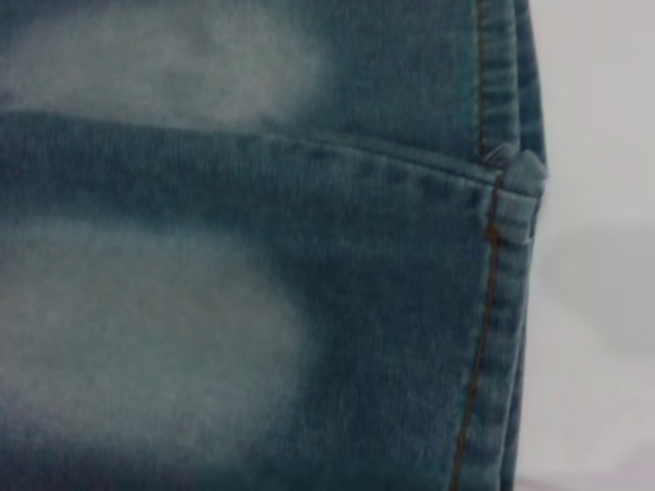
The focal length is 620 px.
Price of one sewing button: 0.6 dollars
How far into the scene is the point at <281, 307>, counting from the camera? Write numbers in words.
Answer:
Two hundred forty-six millimetres
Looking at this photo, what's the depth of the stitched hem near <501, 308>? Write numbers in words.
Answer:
Two hundred thirty-four millimetres
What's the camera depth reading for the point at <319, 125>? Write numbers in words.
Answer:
Two hundred seventy-six millimetres
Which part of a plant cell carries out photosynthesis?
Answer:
The chloroplast
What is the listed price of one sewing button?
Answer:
One sewing button is priced at 0.6 dollars.
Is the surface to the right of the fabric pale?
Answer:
Yes, it is pale.
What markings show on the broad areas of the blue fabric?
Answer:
Pale, faded patches
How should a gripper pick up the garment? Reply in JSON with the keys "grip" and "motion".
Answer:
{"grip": "pinch a thick folded edge firmly", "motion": "lift slowly so the layers stay together"}
